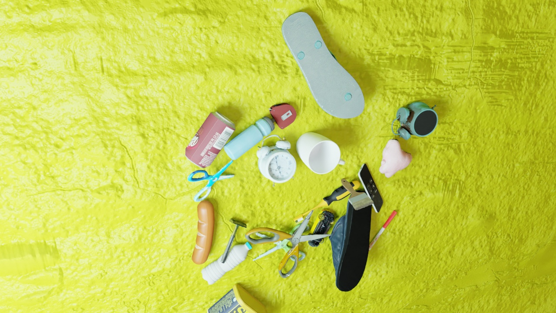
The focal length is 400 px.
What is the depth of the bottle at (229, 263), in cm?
98.3
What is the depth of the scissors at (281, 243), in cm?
104.2
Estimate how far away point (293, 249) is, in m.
1.004
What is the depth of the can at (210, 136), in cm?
84.6
